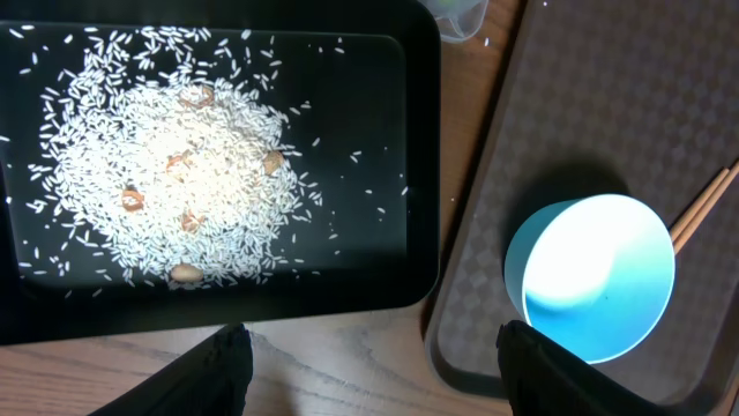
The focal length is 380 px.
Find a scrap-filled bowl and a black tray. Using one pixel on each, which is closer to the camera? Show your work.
Scrap-filled bowl: pixel (589, 272), depth ~ 30.0 cm
Black tray: pixel (373, 84), depth ~ 25.3 cm
Depths: 25.3 < 30.0
Closer to the camera: black tray
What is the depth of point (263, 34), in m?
0.24
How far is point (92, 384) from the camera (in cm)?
24.7
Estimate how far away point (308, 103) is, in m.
0.25
